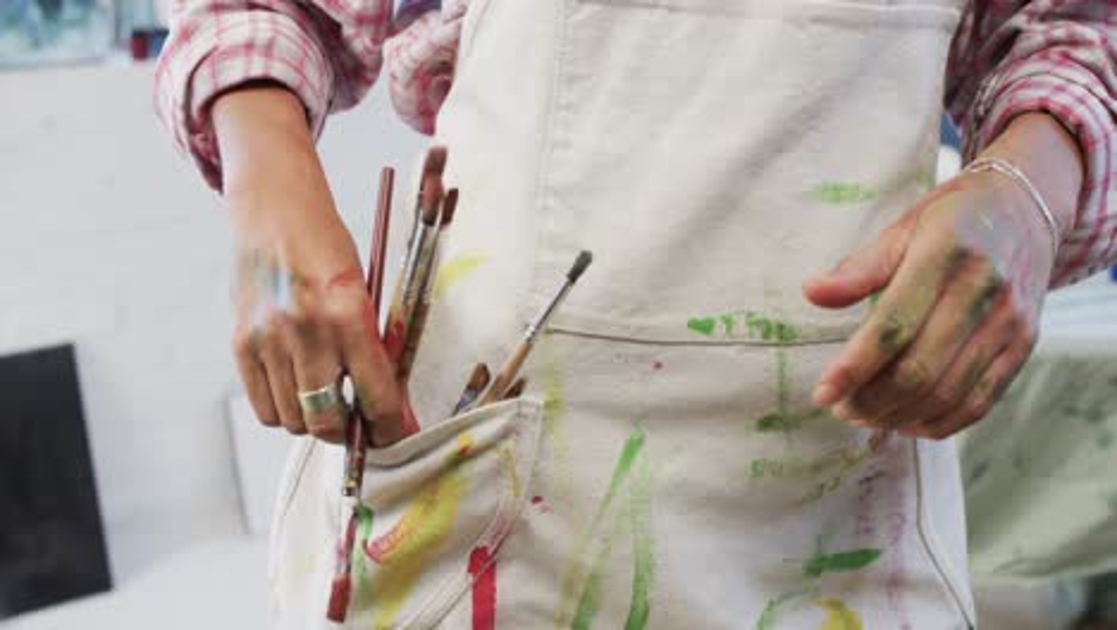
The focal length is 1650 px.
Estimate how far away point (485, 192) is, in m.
0.882
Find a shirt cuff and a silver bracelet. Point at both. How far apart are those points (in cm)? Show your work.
Shirt cuff: pixel (232, 68), depth ~ 87.9 cm
Silver bracelet: pixel (1029, 189), depth ~ 85.3 cm
Gap in the image plane ~ 42.2 cm
Depth gap = 87.9 - 85.3 = 2.6 cm
Total distance = sqrt(gap in the image plane**2 + depth gap**2) = sqrt(42.2**2 + 2.6**2) = 42.3 cm
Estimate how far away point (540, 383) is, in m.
0.858
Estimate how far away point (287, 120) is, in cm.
87.9
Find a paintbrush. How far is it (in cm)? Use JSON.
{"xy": [356, 421], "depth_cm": 81.7}
